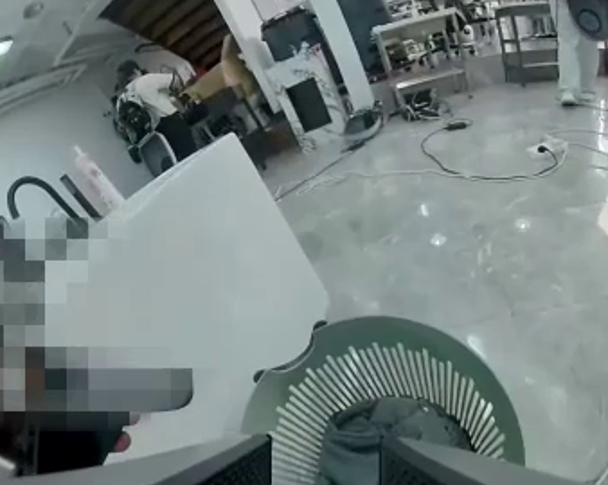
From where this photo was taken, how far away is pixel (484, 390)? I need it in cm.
24.4
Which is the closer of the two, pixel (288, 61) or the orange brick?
no orange brick in view
